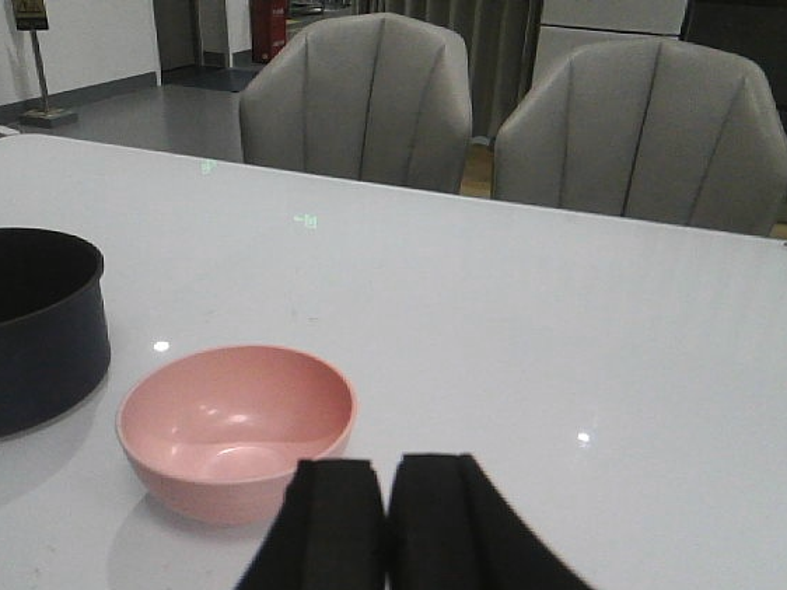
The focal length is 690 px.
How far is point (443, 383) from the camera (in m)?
0.528
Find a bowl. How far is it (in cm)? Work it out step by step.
Pixel: (216, 428)
Edge pixels: (154, 495), (310, 355)
Span in pixels = √((310 − 154)² + (495 − 355)²) = 210 px
True span ≈ 13.1 cm
Depth = focal length × true span / span in pixels = 690 × 13.1 / 210 = 43.0 cm
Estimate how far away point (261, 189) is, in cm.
91.9
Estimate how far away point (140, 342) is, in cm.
56.3
